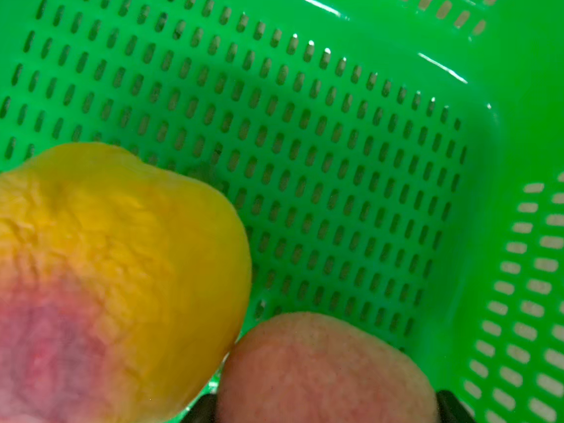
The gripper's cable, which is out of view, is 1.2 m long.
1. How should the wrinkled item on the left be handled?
Grip it gently around its sides, as it may be soft and bruise easily.
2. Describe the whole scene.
The view looks into a green plastic basket with rows of small slots. A wrinkled yellow fruit with a pink patch is on the left, and a pinkish rounded fruit is at the bottom edge. Dark parts, probably the gripper's fingers, show on either side of the pinkish one.
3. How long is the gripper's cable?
1.2 m
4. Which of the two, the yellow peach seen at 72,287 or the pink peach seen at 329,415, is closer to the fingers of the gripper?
the pink peach
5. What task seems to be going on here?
Picking or placing fruit in a basket
